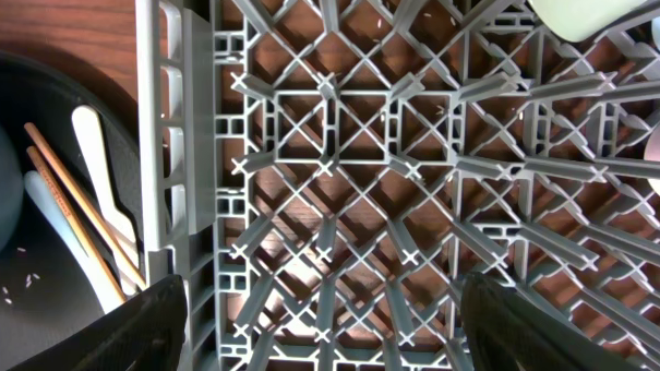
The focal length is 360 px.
With pixel rows counted downward from the top edge, which has the larger row number, the white spoon at (x=95, y=157) or the pale cup at (x=586, y=4)?
a: the white spoon
b: the pale cup
a

If this photo were mirrored left to right, would the white spoon at (x=95, y=157) end up on the left half?
a: yes
b: no
b

If the white spoon at (x=95, y=157) slid steadily rightward across the picture while the pale cup at (x=586, y=4) stayed put, would their side-to-side gap shrink at first?
a: no
b: yes
b

If the camera focused exactly on the pale cup at (x=586, y=4), would the white spoon at (x=95, y=157) be blurred because it lies in front of the focus or behind the focus?
a: behind the focus
b: in front of the focus
a

If the camera's view of one object were obstructed by the other after lining them up, which would be getting obstructed, the pale cup at (x=586, y=4) or the white spoon at (x=95, y=157)?
a: the white spoon
b: the pale cup
a

